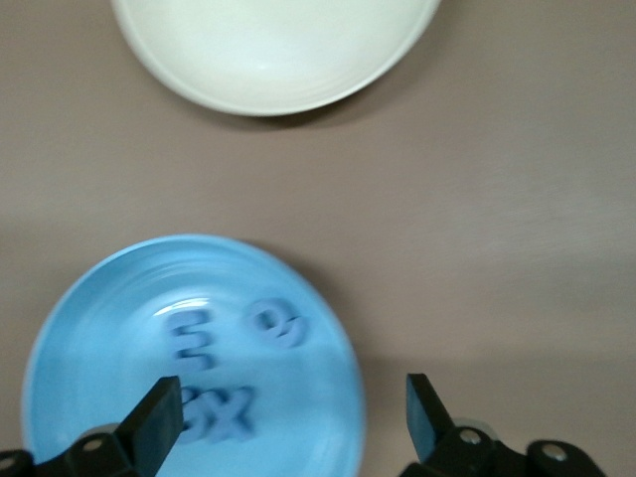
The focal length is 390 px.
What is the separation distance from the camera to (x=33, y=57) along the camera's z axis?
273 millimetres

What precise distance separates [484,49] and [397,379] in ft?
0.692

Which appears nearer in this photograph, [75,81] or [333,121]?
[333,121]

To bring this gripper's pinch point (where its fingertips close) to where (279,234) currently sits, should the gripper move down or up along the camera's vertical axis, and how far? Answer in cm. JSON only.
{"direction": "up", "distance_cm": 6.4}

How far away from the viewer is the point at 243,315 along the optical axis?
24.0cm

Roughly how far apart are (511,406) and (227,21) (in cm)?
30.3

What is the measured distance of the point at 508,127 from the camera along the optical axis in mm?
234

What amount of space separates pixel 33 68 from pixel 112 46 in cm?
6.2

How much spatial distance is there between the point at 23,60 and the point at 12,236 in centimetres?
12.7

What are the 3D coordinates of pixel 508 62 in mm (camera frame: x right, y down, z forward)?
(116, -110, 236)

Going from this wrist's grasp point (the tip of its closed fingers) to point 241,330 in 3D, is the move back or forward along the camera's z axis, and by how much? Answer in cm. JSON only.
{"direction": "forward", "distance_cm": 7.6}

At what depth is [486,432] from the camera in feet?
0.346

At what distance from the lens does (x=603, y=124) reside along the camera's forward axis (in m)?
0.227

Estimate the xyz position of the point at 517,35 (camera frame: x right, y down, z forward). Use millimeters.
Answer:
(122, -127, 236)

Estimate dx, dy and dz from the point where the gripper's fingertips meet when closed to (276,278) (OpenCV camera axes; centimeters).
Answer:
(-1.6, -3.6, 7.1)

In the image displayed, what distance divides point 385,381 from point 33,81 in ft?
1.042

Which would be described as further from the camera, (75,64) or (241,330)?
(75,64)

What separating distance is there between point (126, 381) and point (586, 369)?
280 mm

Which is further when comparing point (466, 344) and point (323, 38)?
point (323, 38)

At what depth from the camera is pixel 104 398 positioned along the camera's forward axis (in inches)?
9.60

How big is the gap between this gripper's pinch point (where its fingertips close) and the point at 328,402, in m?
0.079

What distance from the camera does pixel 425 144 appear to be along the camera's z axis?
23.9cm

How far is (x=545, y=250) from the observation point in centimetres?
22.7

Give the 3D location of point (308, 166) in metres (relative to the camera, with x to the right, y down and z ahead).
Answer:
(-0.008, -0.047, 0.247)

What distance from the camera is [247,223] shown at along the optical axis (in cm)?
24.9
